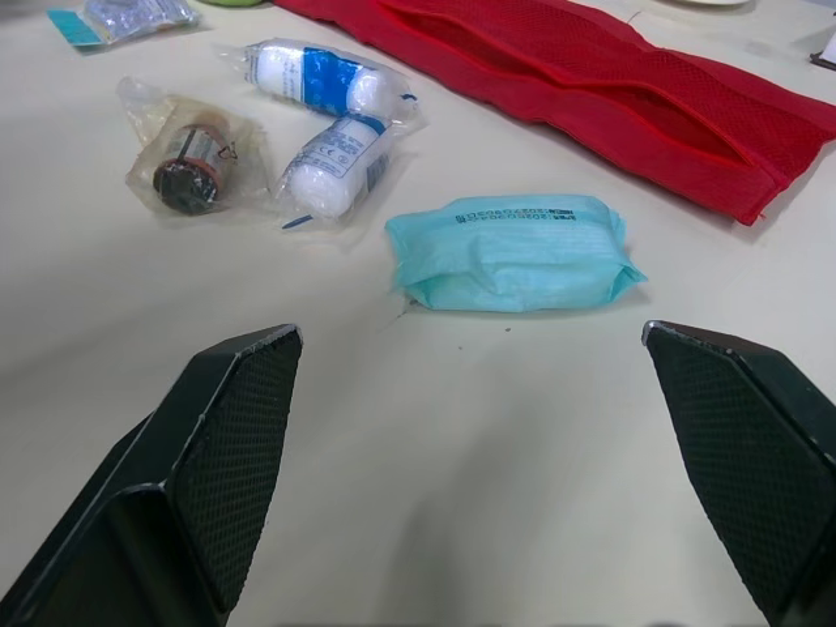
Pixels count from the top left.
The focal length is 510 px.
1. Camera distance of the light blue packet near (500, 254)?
Somewhere near 21.2 cm.
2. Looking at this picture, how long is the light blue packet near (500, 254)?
I make the light blue packet near (500, 254) about 9.5 cm.
